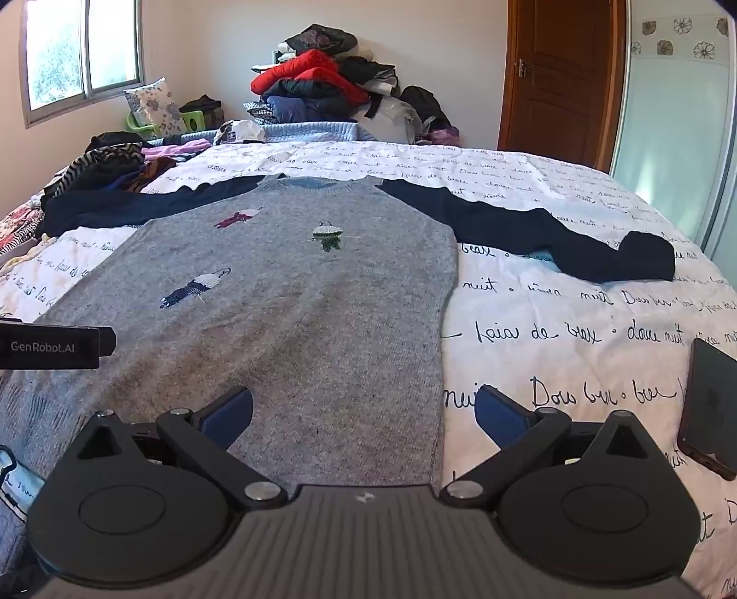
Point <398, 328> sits 267 mm from the camera.
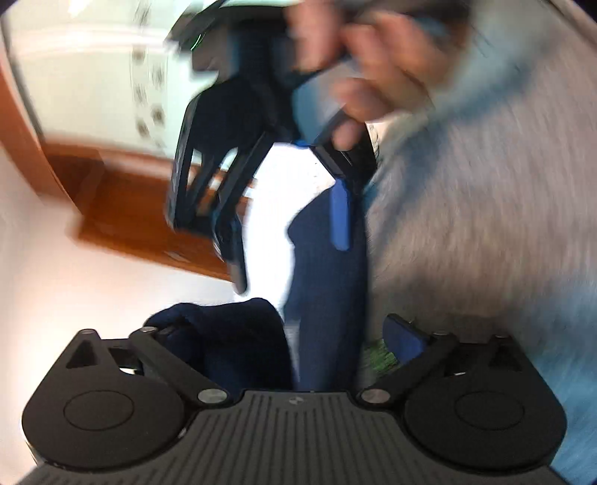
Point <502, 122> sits 81 mm from the camera.
